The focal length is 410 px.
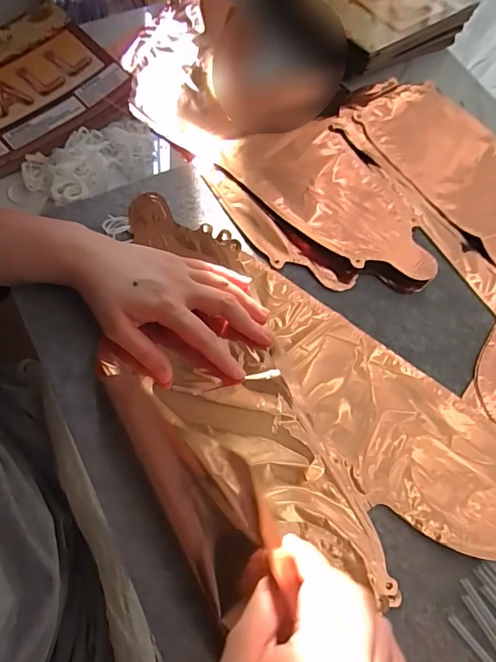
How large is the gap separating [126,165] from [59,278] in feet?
0.548

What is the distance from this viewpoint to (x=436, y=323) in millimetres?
419

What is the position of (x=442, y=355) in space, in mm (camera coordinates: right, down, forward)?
(170, 30, 405)

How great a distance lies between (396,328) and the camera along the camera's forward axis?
41.1 cm

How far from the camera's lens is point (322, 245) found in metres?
0.424

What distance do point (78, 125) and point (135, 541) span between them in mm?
422

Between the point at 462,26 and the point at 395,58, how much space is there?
0.372ft

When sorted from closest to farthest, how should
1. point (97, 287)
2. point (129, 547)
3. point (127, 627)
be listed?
point (129, 547)
point (97, 287)
point (127, 627)

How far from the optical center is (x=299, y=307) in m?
0.396

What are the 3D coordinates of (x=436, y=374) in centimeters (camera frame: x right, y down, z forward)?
(16.2, 4.7, 39.5)

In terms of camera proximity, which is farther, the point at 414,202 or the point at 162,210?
the point at 414,202

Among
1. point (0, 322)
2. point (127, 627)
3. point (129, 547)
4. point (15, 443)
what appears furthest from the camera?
point (0, 322)

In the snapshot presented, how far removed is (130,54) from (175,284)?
0.361 metres

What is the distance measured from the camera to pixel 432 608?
0.301m

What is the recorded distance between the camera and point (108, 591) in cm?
39.5

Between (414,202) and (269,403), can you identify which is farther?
(414,202)

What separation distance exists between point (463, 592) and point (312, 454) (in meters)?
0.148

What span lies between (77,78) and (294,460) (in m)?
0.467

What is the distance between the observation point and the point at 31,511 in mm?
379

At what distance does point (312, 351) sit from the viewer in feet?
1.240

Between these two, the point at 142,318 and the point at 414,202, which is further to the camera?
the point at 414,202

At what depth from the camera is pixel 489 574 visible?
0.316 m

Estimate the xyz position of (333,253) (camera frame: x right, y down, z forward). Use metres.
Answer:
(0.073, -0.065, 0.421)
